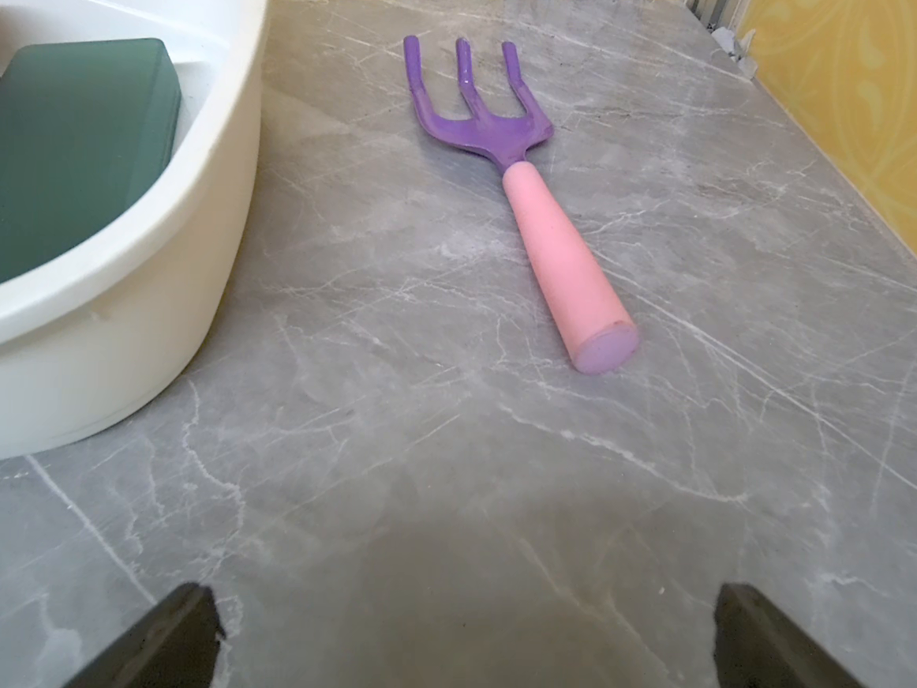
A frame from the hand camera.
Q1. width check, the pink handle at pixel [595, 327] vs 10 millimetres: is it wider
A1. Yes.

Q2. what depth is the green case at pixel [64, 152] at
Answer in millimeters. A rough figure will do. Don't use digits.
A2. Two hundred seventeen millimetres.

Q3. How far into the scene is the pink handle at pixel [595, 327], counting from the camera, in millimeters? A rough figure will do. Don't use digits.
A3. One hundred ninety-one millimetres.

